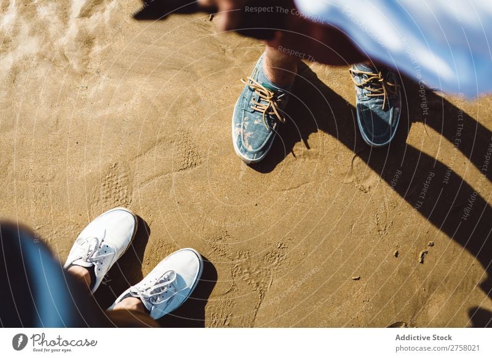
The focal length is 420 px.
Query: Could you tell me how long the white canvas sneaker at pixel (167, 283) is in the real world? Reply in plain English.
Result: About 24.7 centimetres, I think.
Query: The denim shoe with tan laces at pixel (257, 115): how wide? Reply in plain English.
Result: About 12.2 centimetres across.
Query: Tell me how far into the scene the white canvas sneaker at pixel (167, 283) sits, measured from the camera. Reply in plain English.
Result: Around 99.2 centimetres.
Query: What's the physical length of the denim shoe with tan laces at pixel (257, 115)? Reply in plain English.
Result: I'd put the denim shoe with tan laces at pixel (257, 115) at 26.3 centimetres.
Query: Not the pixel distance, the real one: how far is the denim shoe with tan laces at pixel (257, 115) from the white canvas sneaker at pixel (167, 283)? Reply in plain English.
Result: Close to 45.1 centimetres.
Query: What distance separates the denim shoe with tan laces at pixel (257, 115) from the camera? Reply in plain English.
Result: The depth is 100.3 centimetres.
